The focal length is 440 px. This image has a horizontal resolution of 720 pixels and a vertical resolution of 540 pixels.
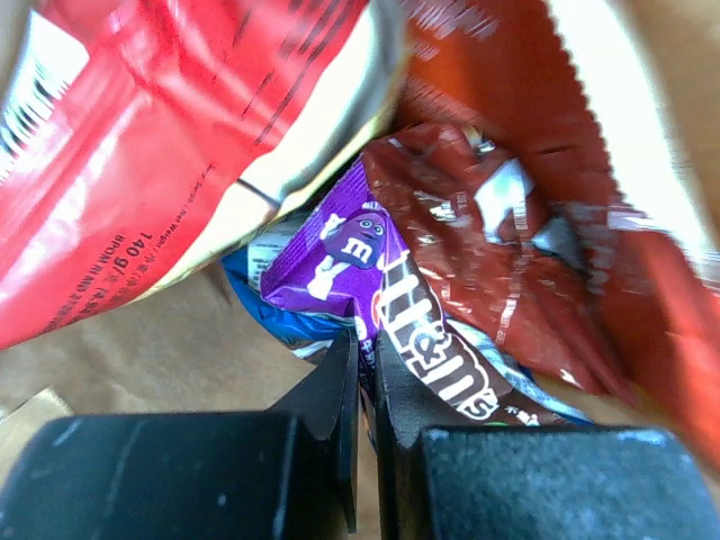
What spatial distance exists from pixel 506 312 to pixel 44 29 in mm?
188

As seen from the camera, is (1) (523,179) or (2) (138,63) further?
(1) (523,179)

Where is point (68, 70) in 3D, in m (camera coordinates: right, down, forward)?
(-0.073, -0.050, 0.105)

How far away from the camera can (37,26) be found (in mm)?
107

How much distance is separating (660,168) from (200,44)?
113 millimetres

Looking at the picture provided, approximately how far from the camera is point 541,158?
174 mm

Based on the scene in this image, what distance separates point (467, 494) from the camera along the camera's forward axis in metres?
0.031

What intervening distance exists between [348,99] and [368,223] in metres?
0.038

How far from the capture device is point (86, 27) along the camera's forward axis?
0.342ft

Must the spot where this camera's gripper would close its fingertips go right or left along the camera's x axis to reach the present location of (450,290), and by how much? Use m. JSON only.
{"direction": "right", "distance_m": 0.038}

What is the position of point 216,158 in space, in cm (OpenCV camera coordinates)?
(-4.4, -3.4, 12.6)

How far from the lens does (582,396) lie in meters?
0.193

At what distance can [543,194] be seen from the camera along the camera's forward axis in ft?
0.636

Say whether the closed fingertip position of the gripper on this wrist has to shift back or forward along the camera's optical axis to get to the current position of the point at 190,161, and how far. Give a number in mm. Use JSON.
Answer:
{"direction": "back", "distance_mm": 26}

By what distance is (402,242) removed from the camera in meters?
0.143

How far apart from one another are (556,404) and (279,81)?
145 millimetres

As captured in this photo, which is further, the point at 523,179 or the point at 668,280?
the point at 523,179

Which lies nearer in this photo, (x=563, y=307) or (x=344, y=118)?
(x=344, y=118)

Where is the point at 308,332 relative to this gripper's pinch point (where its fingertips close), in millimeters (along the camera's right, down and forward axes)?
(-19, 1, 1)

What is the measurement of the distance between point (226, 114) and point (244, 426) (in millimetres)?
107

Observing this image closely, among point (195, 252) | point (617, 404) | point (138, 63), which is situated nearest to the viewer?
point (138, 63)

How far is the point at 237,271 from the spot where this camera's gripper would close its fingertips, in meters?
0.054

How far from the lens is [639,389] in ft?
0.531

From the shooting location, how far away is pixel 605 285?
0.171 metres

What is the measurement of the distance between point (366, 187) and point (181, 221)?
2.28 inches

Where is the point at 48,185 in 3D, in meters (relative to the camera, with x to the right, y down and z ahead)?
(-0.079, -0.023, 0.108)

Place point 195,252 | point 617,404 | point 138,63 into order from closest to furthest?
point 138,63, point 195,252, point 617,404
